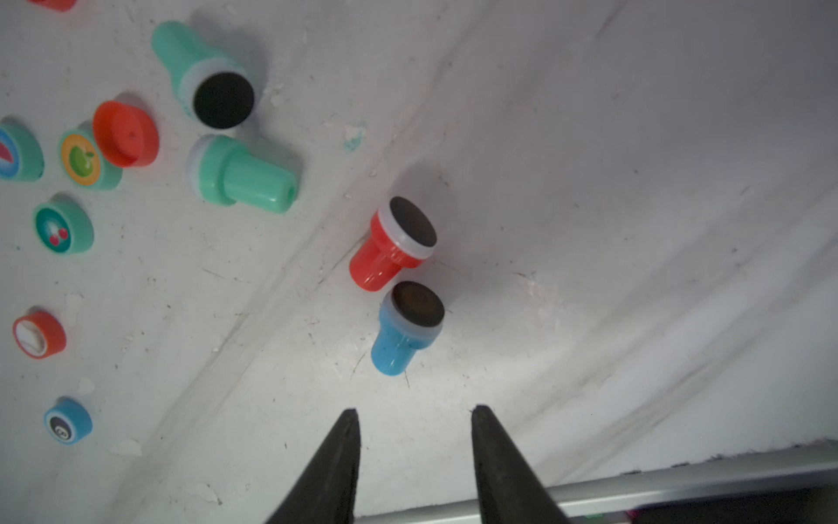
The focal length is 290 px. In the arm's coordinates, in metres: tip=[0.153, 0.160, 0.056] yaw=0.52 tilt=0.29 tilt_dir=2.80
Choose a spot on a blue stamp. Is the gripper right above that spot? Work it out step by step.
Blue stamp: pixel (406, 327)
Going straight down, the gripper lands at: (434, 346)
Gap right in the image ≈ -0.008 m
Gap up in the image ≈ 0.021 m
Image right, in the arm's axes = (cos(yaw), sin(yaw)) = (cos(0.52), sin(0.52)) = (0.868, 0.497)
Image up, in the arm's axes = (-sin(yaw), cos(yaw)) = (-0.497, 0.868)
Move = gap right · image right + gap up · image up = -0.008 · (0.868, 0.497) + 0.021 · (-0.497, 0.868) = (-0.017, 0.014) m
Goal = tip + move = (0.153, 0.160) + (-0.017, 0.014) = (0.136, 0.174) m
Distance to move = √((-0.017)² + 0.014²) = 0.022 m
Lined up (within 0.02 m)? 0.022 ≥ 0.02, so no
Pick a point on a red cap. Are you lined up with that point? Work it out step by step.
Red cap: pixel (125, 134)
Going straight down, the gripper lands at: (434, 346)
Gap right in the image ≈ -0.148 m
Gap up in the image ≈ 0.089 m
Image right, in the arm's axes = (cos(yaw), sin(yaw)) = (cos(0.52), sin(0.52)) = (0.868, 0.497)
Image up, in the arm's axes = (-sin(yaw), cos(yaw)) = (-0.497, 0.868)
Move = gap right · image right + gap up · image up = -0.148 · (0.868, 0.497) + 0.089 · (-0.497, 0.868) = (-0.173, 0.004) m
Goal = tip + move = (0.153, 0.160) + (-0.173, 0.004) = (-0.020, 0.164) m
Distance to move = √((-0.173)² + 0.004²) = 0.173 m
Lined up (within 0.02 m)? 0.173 ≥ 0.02, so no
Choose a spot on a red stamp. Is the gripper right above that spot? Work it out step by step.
Red stamp: pixel (394, 244)
Going straight down, the gripper lands at: (434, 346)
Gap right in the image ≈ -0.011 m
Gap up in the image ≈ 0.050 m
Image right, in the arm's axes = (cos(yaw), sin(yaw)) = (cos(0.52), sin(0.52)) = (0.868, 0.497)
Image up, in the arm's axes = (-sin(yaw), cos(yaw)) = (-0.497, 0.868)
Move = gap right · image right + gap up · image up = -0.011 · (0.868, 0.497) + 0.050 · (-0.497, 0.868) = (-0.034, 0.038) m
Goal = tip + move = (0.153, 0.160) + (-0.034, 0.038) = (0.119, 0.198) m
Distance to move = √((-0.034)² + 0.038²) = 0.051 m
Lined up (within 0.02 m)? 0.051 ≥ 0.02, so no
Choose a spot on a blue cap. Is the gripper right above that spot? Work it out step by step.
Blue cap: pixel (68, 419)
Going straight down, the gripper lands at: (434, 346)
Gap right in the image ≈ -0.231 m
Gap up in the image ≈ -0.069 m
Image right, in the arm's axes = (cos(yaw), sin(yaw)) = (cos(0.52), sin(0.52)) = (0.868, 0.497)
Image up, in the arm's axes = (-sin(yaw), cos(yaw)) = (-0.497, 0.868)
Move = gap right · image right + gap up · image up = -0.231 · (0.868, 0.497) + (-0.069) · (-0.497, 0.868) = (-0.166, -0.175) m
Goal = tip + move = (0.153, 0.160) + (-0.166, -0.175) = (-0.013, -0.015) m
Distance to move = √((-0.166)² + (-0.175)²) = 0.241 m
Lined up (within 0.02 m)? 0.241 ≥ 0.02, so no
